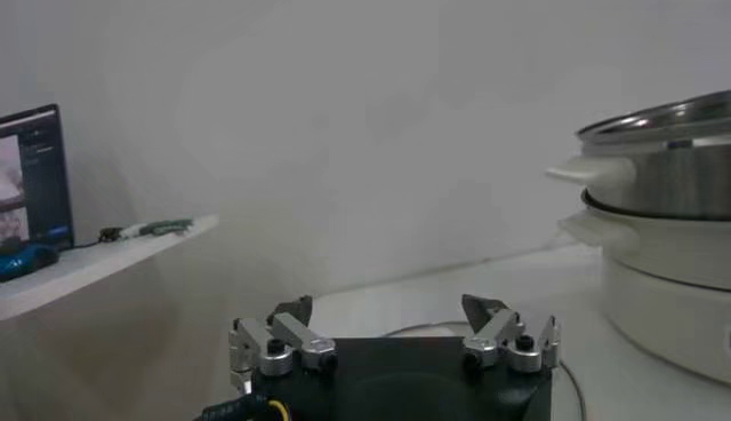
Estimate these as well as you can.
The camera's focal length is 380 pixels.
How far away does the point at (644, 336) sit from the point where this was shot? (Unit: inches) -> 14.1in
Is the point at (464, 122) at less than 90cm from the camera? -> yep
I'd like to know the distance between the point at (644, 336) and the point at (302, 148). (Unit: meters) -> 0.566m
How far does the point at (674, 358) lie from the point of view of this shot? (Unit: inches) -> 13.0in
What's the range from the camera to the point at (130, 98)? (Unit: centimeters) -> 69.8cm
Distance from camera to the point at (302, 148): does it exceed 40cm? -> yep
